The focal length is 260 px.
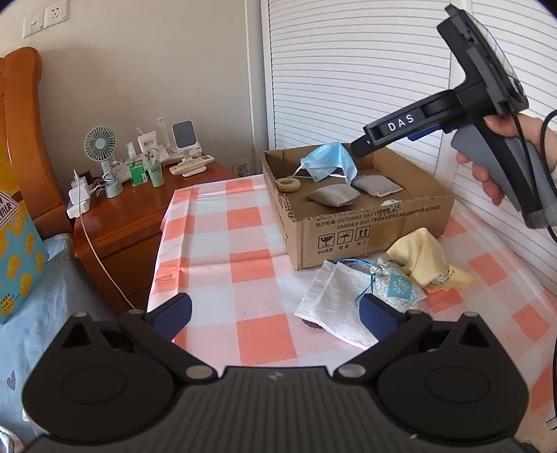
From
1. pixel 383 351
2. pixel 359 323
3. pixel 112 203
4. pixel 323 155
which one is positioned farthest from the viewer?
pixel 112 203

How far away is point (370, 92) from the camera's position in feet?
1.99

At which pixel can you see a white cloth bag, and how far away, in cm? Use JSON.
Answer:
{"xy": [338, 303], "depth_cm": 26.0}

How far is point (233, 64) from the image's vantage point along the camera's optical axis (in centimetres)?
86.2

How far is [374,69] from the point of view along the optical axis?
1.820 feet

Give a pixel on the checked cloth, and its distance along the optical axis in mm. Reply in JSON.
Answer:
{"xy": [244, 244], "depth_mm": 374}

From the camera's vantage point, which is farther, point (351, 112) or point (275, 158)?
point (351, 112)

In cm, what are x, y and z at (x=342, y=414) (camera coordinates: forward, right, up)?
(4.4, 1.4, -3.9)

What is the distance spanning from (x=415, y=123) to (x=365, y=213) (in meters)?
0.14

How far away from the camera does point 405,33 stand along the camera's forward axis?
42.6 centimetres

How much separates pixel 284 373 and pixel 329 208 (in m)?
0.36

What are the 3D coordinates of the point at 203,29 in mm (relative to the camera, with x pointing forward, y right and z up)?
(716, -268, 763)

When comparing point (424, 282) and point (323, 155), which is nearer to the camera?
point (424, 282)

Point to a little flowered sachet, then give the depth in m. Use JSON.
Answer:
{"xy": [395, 286], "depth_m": 0.256}

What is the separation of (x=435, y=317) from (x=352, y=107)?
642 millimetres

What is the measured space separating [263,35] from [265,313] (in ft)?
3.41

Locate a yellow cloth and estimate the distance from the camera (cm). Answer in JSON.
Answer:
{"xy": [423, 260], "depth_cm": 26.8}

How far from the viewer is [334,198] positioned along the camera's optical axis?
376 millimetres

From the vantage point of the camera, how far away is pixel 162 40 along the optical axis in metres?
0.66

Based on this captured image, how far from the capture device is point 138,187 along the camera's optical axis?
26.86 inches

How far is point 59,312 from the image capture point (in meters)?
0.36
